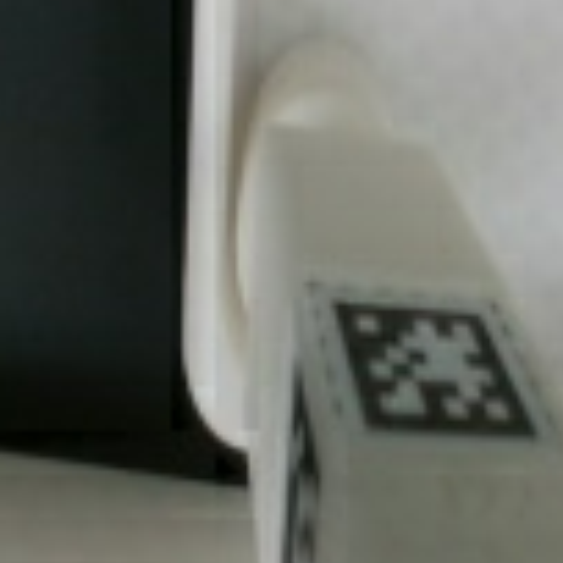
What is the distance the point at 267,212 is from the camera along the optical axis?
13.1cm

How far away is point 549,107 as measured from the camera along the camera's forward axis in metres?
0.185

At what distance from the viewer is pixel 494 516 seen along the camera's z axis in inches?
3.28

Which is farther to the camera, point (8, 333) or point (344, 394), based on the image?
point (8, 333)

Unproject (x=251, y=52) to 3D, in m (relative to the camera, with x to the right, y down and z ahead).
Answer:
(-0.006, -0.027, 0.183)

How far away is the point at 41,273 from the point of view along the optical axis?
7.69 inches

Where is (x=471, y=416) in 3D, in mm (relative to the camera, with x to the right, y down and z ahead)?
(21, 8, 96)

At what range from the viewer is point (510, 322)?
0.112 m

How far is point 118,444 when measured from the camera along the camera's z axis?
0.204 metres

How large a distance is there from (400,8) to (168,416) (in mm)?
74

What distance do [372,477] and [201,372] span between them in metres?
0.095

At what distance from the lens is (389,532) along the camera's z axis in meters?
0.078

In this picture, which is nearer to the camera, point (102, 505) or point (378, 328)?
point (378, 328)

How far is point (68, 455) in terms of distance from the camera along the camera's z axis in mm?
204

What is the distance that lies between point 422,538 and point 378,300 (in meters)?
0.036

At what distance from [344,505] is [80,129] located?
121mm

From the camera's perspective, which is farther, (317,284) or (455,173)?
(455,173)

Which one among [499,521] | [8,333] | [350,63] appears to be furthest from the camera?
[8,333]

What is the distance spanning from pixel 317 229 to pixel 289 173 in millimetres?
10

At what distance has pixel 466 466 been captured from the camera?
0.293 feet

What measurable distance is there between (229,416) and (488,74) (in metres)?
0.068

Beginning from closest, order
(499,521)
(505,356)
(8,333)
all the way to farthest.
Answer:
1. (499,521)
2. (505,356)
3. (8,333)

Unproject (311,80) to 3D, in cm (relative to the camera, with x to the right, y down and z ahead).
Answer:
(0.6, -2.2, 17.2)
